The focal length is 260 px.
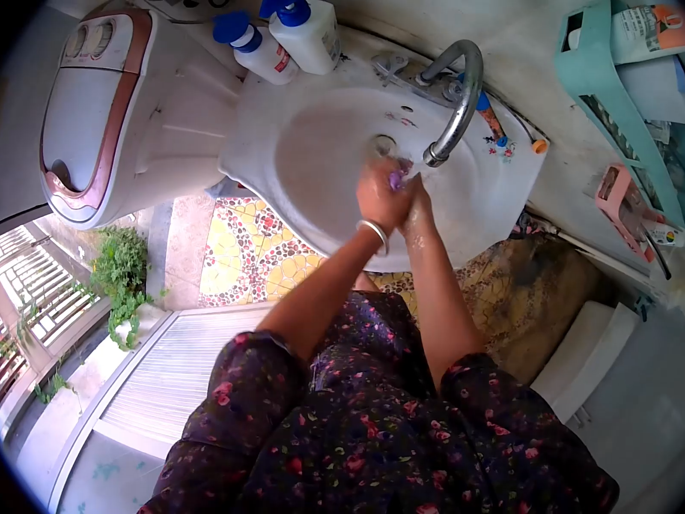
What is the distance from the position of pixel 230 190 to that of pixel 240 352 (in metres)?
0.536

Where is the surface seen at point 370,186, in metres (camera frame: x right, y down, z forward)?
(0.041, -0.106, 0.385)

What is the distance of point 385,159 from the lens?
0.385 m

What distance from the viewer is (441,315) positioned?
0.358m

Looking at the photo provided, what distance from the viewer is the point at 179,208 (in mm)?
1190

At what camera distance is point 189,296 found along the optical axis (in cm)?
137.0

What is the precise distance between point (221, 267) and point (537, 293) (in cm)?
197.4

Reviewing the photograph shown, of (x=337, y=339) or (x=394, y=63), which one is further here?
(x=337, y=339)

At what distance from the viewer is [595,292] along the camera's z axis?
4.244 feet

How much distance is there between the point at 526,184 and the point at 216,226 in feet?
4.250

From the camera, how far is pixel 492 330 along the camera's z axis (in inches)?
60.47

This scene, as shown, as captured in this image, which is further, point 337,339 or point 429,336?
point 337,339

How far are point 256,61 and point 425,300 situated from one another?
41.9cm

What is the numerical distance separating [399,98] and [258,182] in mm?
299

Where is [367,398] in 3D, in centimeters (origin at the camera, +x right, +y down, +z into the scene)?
(2.8, 17.0, 28.3)

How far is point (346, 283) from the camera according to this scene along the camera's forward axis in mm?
360

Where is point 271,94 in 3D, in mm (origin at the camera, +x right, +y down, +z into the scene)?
(-133, -292, 400)

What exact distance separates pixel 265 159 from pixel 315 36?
258mm

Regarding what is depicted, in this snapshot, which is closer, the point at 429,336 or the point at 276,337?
the point at 276,337

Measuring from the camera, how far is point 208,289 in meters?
1.356

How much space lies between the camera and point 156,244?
1.273 meters

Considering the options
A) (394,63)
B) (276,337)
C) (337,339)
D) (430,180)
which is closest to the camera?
(276,337)

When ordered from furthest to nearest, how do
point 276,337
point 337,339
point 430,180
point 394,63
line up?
point 337,339 → point 430,180 → point 394,63 → point 276,337
